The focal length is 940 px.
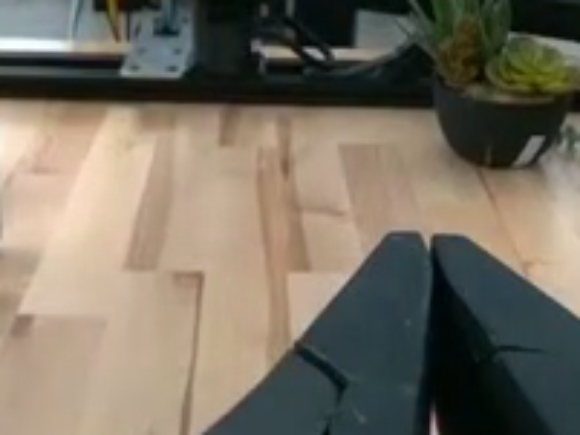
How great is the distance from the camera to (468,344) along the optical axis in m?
0.085

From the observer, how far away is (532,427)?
0.224 ft

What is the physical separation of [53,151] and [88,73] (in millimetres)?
104

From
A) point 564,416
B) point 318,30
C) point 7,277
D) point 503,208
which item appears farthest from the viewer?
point 318,30

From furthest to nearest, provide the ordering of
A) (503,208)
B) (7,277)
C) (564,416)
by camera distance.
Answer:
1. (503,208)
2. (7,277)
3. (564,416)

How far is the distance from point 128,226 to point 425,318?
42.6 centimetres

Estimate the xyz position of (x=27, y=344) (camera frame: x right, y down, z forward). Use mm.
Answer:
(-110, 52, 409)

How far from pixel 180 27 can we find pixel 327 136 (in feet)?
0.584

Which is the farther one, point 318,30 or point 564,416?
point 318,30

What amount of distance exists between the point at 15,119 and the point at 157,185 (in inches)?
5.34

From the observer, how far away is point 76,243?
1.581 feet

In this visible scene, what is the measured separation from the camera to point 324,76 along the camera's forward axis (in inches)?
26.47

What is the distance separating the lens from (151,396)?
15.12 inches

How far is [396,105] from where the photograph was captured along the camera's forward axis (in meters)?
0.667

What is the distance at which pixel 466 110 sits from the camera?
56.7 cm

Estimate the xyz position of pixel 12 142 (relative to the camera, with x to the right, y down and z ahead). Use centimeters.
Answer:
(-16.9, -4.7, 58.4)

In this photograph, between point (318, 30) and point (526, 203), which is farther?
point (318, 30)

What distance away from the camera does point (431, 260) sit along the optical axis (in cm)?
9.7

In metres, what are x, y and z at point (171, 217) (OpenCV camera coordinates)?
(-0.063, -0.001, 0.510)

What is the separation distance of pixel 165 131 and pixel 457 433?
21.07 inches

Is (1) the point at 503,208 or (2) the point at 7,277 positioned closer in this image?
(2) the point at 7,277

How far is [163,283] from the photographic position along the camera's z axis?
453mm

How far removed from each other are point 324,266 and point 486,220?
4.18 inches
